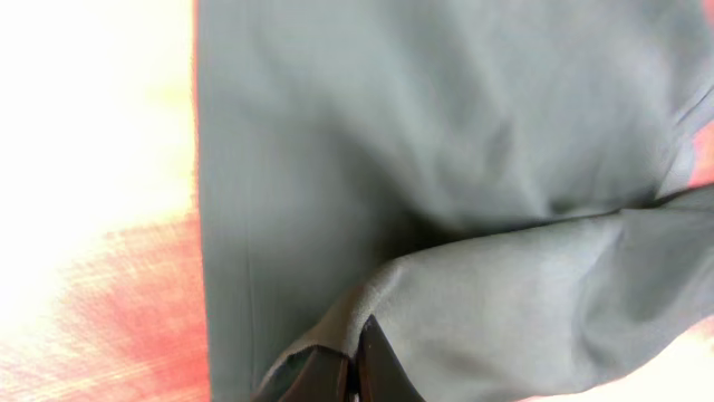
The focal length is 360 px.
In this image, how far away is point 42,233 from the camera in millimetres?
133

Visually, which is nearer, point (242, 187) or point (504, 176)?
point (242, 187)

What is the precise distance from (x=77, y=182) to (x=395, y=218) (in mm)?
143

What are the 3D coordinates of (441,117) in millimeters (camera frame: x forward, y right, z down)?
(198, 46, -46)

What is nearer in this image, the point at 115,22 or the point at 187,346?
the point at 115,22

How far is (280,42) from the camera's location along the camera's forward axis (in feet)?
0.520

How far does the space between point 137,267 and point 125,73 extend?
0.077 metres

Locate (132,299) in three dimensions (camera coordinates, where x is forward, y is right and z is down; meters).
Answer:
(0.150, -0.094, 0.041)

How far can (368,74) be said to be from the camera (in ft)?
0.581

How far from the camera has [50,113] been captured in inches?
5.07

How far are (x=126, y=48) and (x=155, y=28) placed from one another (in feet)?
0.044

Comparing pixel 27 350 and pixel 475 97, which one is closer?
pixel 27 350

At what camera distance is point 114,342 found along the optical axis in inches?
5.89

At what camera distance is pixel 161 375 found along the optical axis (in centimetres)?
16.0

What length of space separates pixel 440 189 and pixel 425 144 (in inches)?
1.08

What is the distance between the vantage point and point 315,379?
6.1 centimetres

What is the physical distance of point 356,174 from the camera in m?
0.184

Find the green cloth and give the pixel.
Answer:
[469,278]
